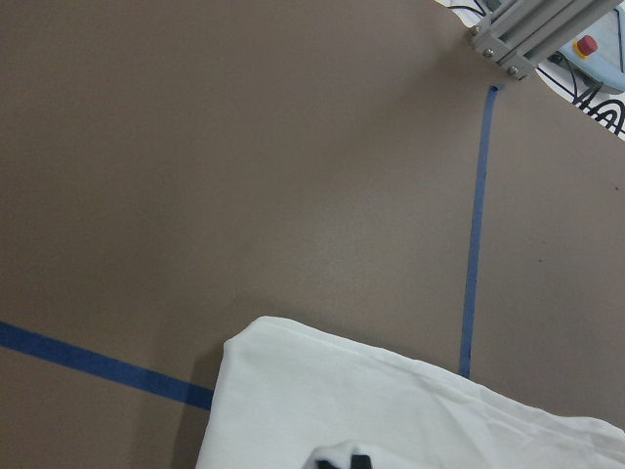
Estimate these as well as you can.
- the surface at column 392, row 320 z-depth: 304 mm
- viewer distance to the surface at column 7, row 19: 257 mm
- deeper of the surface at column 341, row 18 and the surface at column 262, row 72: The surface at column 341, row 18
- more distant of the surface at column 108, row 220 / the surface at column 332, row 169: The surface at column 332, row 169
- depth reading for the surface at column 24, row 23: 260 mm
